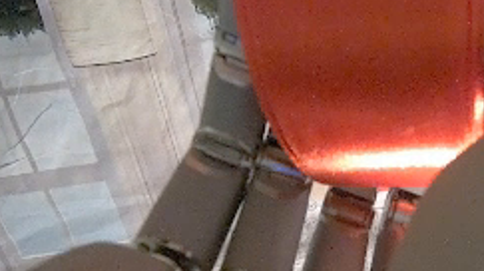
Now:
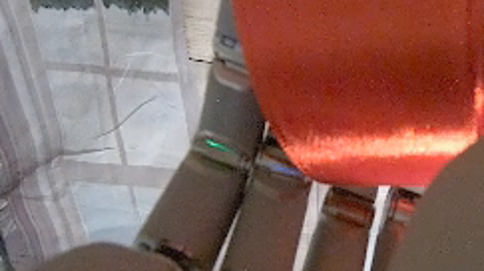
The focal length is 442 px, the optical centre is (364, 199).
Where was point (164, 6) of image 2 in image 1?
[40, 26]
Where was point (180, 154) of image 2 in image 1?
[84, 150]
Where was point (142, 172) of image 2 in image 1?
[53, 175]
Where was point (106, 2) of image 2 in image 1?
out of view
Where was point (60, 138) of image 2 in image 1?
out of view
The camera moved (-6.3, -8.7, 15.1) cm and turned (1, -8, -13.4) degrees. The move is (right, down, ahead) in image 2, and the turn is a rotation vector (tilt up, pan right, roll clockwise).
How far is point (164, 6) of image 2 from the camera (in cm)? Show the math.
In image 1: (40, 26)
Lens distortion: small, but non-square pixels can throw off triangulation
Depth: about 49.2 cm
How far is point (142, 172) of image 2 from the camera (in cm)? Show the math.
In image 1: (53, 175)
Lens distortion: small
With the camera's turn undone = (53, 175) rotated by (-1, 8, 13.4) degrees = (149, 126)
Disparity in y = 126 - 172 = -46 px
Pixels from centre = 126 - 199 = -73 px
Depth = (focal length * move down - pixels from centre * move ahead) / disparity = (442 * (-8.7) - (-73) * 15.1) / (-46) = (-3845.4 - (-1102.3)) / (-46) = -2743.1 / (-46) = 59.6 cm
